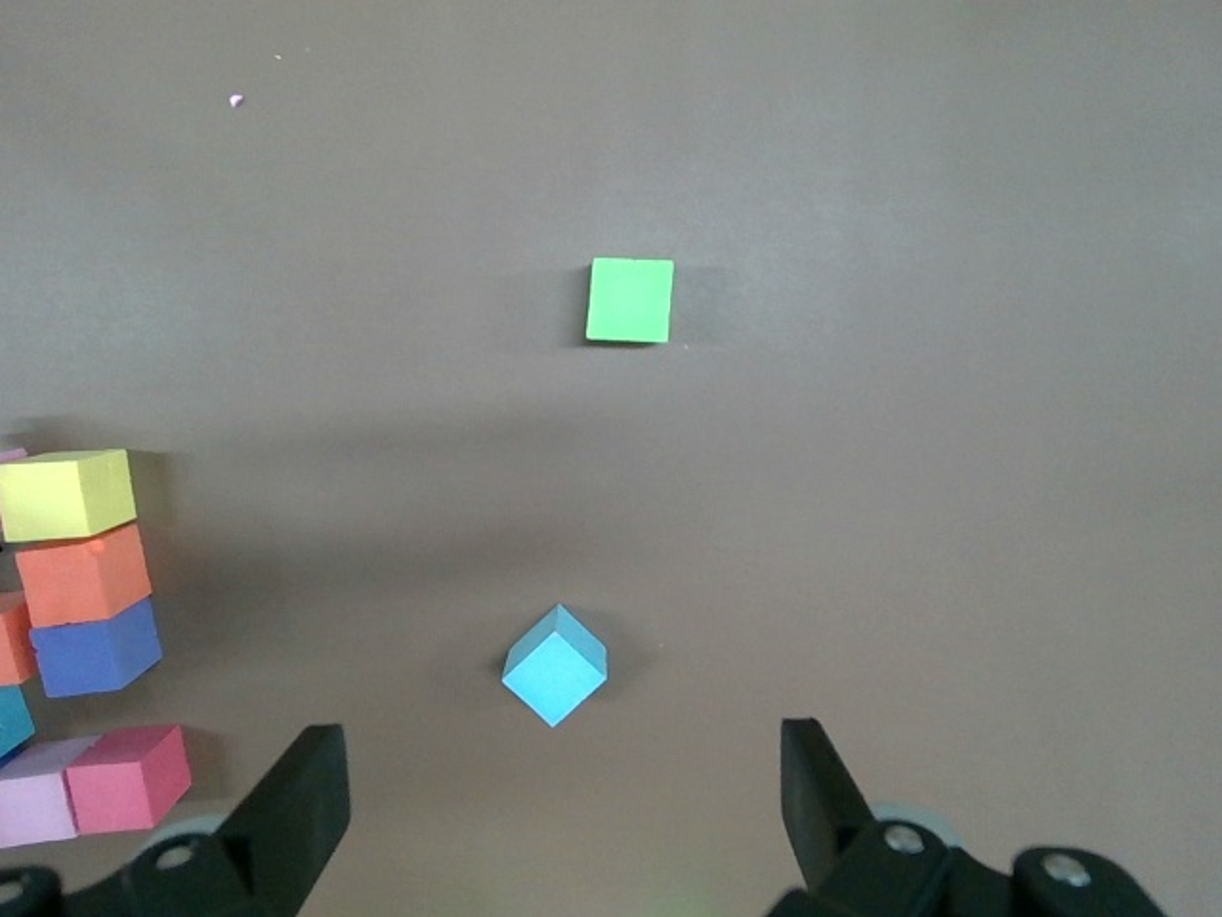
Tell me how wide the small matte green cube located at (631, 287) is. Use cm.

~5.7 cm

